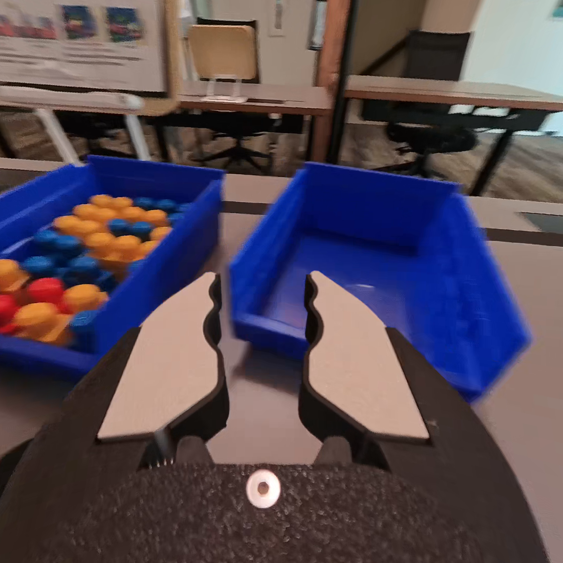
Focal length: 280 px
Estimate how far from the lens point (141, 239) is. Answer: About 13.4 in
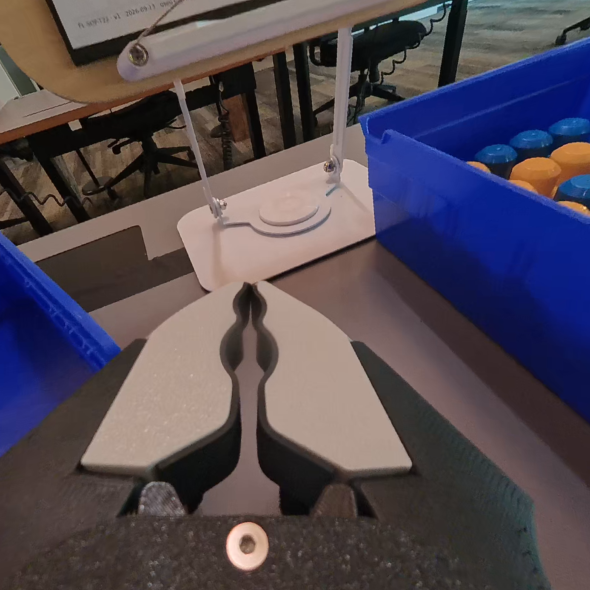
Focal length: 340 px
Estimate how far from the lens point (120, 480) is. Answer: About 2.2 in
